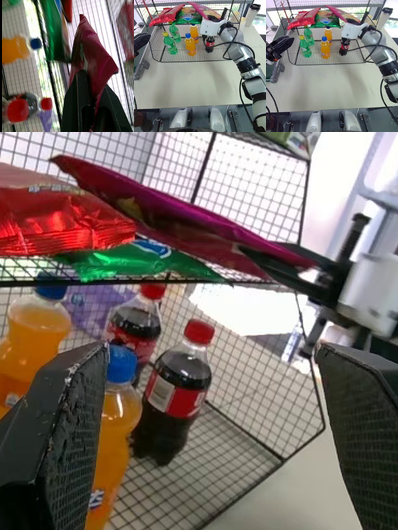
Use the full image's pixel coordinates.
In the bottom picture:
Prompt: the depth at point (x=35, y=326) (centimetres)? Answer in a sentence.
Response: The distance between the lens and point (x=35, y=326) is 35.5 cm.

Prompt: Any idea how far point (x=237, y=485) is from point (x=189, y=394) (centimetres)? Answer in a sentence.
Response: The straight-line distance between point (x=237, y=485) and point (x=189, y=394) is 12.5 cm.

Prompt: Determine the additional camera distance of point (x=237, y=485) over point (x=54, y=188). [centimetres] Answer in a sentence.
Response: Relative to point (x=54, y=188), point (x=237, y=485) is further back by 24.0 cm.

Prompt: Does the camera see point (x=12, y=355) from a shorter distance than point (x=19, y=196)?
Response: no

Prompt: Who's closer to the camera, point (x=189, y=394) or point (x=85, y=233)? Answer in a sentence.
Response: Of the two, point (x=189, y=394) and point (x=85, y=233), the one nearest the camera is point (x=85, y=233).

